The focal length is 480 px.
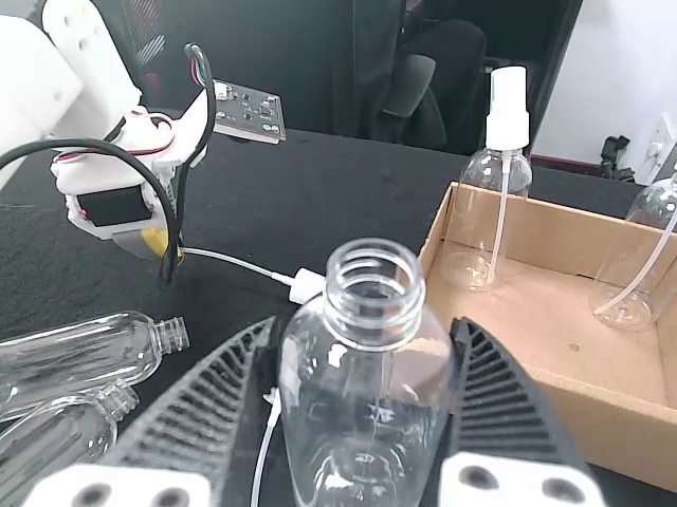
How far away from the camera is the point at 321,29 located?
2.145ft

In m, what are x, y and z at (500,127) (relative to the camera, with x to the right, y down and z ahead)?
(0.094, -0.068, 0.269)

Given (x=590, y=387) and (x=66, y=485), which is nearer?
(x=66, y=485)

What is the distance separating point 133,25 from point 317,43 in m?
0.28

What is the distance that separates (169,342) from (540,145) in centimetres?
140.0

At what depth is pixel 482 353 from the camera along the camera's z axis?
0.11 metres

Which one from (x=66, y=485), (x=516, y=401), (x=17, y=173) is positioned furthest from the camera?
(x=17, y=173)

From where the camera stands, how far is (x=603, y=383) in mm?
274

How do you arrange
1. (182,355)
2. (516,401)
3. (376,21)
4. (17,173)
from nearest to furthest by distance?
(516,401) < (182,355) < (17,173) < (376,21)

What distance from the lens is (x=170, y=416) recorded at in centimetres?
9.1

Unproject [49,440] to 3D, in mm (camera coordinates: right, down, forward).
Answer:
(-138, 94, 234)

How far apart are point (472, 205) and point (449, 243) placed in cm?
3.8

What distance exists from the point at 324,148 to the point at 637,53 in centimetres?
114.1

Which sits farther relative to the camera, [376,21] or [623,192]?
[376,21]

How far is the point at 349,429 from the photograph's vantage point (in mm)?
110

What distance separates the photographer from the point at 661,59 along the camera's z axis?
3.836 ft

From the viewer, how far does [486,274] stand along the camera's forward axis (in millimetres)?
324

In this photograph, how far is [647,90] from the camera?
1.22m

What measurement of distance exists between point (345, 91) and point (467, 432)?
0.68 meters

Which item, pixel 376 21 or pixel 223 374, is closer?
pixel 223 374

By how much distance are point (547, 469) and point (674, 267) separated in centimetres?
27.8

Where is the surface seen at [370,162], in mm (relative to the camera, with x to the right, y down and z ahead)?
(34, -77, 423)

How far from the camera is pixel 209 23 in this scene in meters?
0.67
